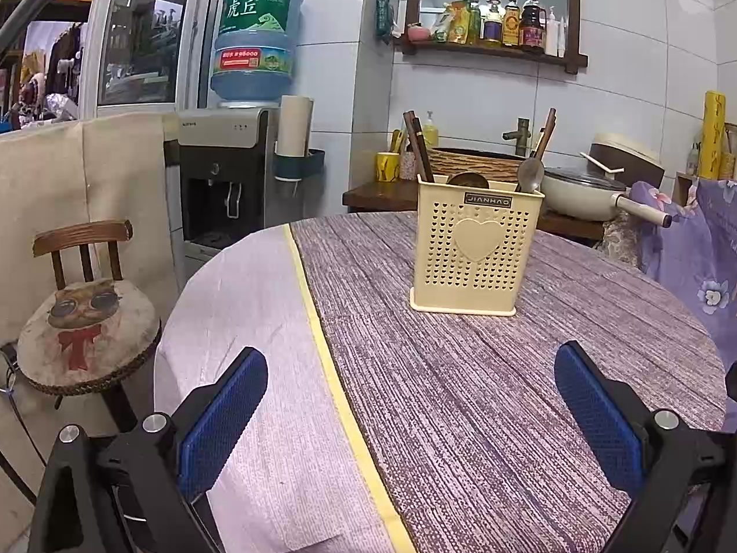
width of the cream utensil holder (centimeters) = 13
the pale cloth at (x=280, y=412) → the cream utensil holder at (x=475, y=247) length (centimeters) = 26
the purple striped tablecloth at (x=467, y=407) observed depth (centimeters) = 27
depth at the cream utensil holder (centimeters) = 39
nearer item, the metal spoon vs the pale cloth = pale cloth
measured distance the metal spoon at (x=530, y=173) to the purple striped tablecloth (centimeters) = 27
